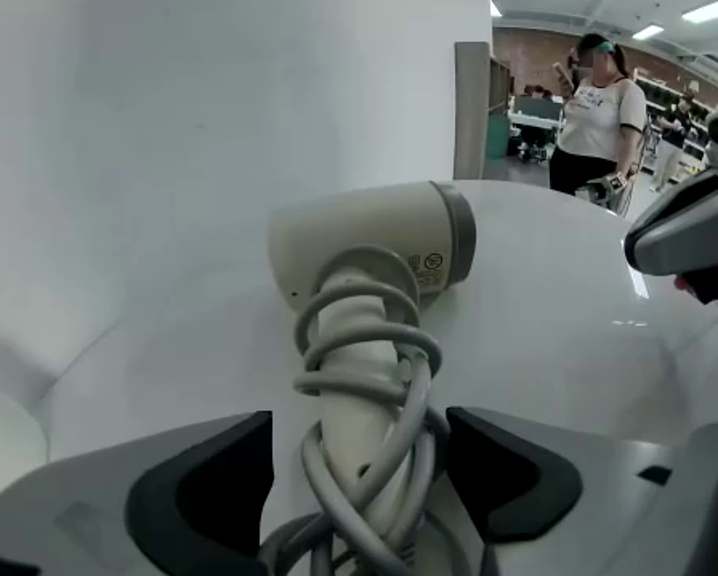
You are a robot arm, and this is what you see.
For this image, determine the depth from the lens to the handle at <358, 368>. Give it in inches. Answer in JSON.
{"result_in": 2.9}
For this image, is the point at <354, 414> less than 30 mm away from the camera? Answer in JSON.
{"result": false}
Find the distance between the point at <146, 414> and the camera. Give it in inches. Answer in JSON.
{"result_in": 4.7}
